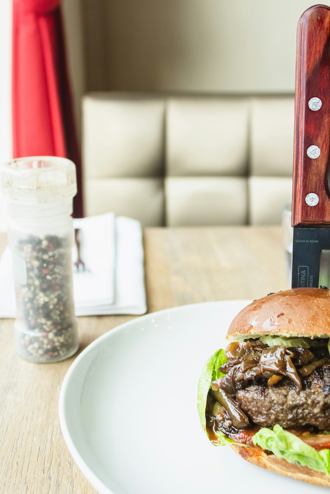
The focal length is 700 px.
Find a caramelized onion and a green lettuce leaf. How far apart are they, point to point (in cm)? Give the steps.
Caramelized onion: pixel (232, 409), depth ≈ 41.5 cm
Green lettuce leaf: pixel (207, 382), depth ≈ 43.5 cm
Difference in the image plane ≈ 1.8 cm
Depth difference = 43.5 - 41.5 = 2.0 cm
Straight-line distance = √(difference in the image plane² + depth difference²) = √(1.8² + 2.0²) = 2.7 cm
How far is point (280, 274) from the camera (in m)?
0.64
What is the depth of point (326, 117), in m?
0.43
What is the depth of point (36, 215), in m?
0.47
